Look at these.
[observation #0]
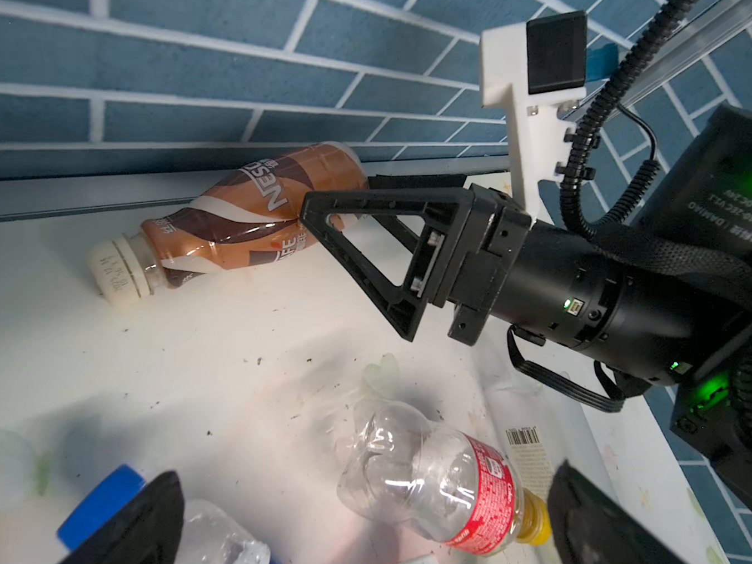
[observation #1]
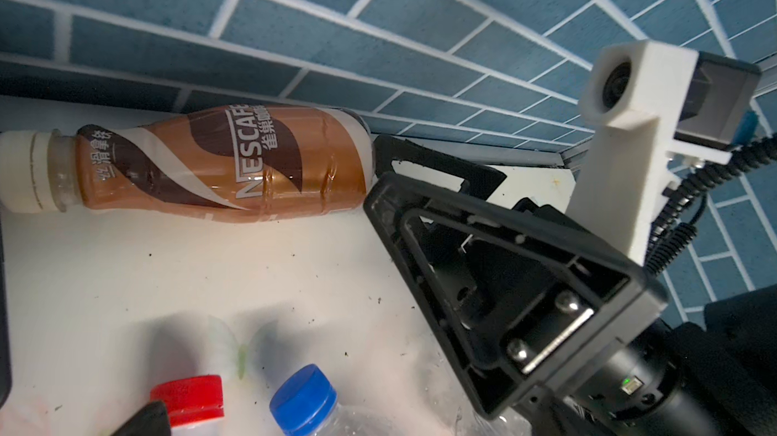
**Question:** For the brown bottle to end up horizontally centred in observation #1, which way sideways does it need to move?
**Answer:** Right

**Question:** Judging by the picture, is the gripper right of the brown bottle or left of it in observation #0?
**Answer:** Right

